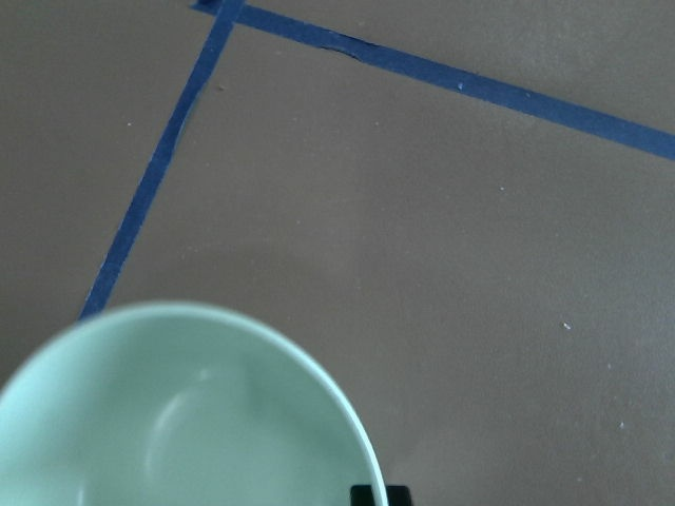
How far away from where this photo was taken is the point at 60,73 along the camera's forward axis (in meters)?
0.25

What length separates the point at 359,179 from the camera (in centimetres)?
21.5

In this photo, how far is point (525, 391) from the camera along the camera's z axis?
191mm

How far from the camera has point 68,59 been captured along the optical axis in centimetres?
24.7

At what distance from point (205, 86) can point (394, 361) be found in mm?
155

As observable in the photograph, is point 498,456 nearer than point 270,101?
Yes

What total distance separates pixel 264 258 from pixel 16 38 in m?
0.18

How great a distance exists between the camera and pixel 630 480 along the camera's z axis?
0.593ft

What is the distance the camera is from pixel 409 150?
214mm

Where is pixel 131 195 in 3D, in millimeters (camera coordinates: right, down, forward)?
(-98, -26, 230)

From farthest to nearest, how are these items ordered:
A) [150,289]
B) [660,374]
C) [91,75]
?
[91,75] → [150,289] → [660,374]

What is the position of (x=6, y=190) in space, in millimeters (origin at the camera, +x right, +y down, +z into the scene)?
(-164, -30, 240)

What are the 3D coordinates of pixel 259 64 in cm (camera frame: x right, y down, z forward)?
(-3.7, -8.8, 23.1)

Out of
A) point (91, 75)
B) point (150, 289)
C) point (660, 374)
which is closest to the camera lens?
point (660, 374)

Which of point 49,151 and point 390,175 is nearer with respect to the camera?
point 390,175

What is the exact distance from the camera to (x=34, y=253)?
0.23 m

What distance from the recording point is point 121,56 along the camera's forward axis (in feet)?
0.80

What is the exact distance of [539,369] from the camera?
0.19m

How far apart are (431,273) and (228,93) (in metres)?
0.13

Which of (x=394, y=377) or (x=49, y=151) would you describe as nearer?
(x=394, y=377)

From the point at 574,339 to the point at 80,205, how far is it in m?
0.23

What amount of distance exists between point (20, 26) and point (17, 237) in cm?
11.4

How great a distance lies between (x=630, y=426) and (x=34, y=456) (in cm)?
21.3
